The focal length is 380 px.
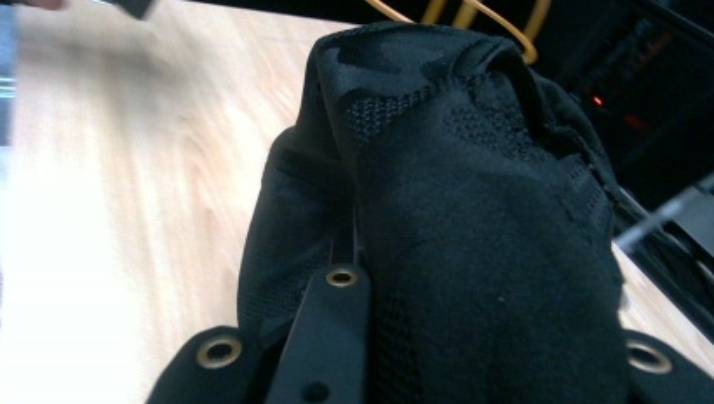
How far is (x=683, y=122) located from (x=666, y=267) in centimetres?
67.2

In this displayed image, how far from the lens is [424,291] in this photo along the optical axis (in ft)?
0.21

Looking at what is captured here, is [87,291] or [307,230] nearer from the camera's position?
[307,230]

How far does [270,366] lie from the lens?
6.5 cm

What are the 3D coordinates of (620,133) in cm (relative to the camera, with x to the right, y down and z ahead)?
(119.8, -31.3, 172.6)

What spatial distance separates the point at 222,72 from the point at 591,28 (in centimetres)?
139.5

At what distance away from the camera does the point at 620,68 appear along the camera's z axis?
1711 mm

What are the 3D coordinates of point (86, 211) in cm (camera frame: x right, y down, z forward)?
(-19.4, 0.7, 26.6)

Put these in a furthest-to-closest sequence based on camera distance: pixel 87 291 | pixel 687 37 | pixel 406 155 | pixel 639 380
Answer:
pixel 687 37 > pixel 87 291 > pixel 406 155 > pixel 639 380

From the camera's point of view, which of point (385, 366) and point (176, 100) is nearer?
point (385, 366)

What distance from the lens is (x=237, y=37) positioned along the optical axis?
1.641 ft

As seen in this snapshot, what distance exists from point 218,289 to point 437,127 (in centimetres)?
22.8

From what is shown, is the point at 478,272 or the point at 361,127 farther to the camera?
the point at 361,127

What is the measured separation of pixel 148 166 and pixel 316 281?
0.29 m

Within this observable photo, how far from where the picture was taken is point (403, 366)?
0.209 ft

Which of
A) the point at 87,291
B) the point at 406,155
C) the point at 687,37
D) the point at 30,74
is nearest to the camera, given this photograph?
the point at 406,155

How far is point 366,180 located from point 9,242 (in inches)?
10.51

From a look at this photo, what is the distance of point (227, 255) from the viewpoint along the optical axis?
0.935 feet

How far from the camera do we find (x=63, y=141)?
0.30 metres

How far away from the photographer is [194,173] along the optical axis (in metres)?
0.32

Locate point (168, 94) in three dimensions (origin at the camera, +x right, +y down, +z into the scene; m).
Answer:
(-0.190, -0.108, 0.377)

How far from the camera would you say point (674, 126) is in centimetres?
153.1
